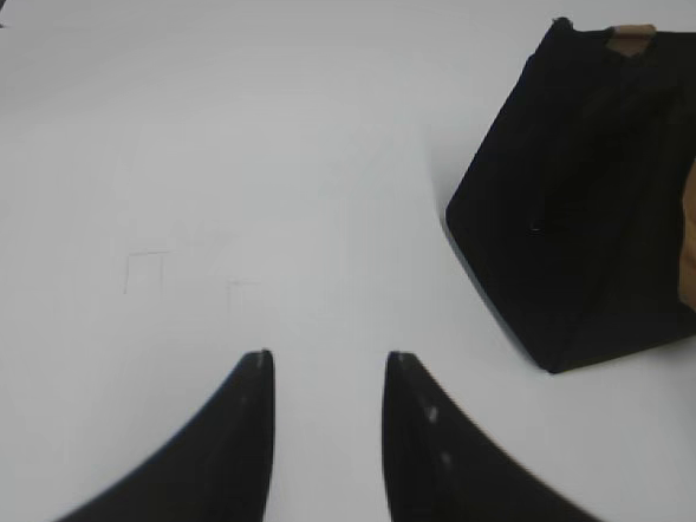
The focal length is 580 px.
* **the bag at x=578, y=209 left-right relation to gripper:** Right.
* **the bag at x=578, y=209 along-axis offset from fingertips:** 188 millimeters.
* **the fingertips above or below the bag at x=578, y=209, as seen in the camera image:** Below.
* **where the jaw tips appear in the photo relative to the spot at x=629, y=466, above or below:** Above.
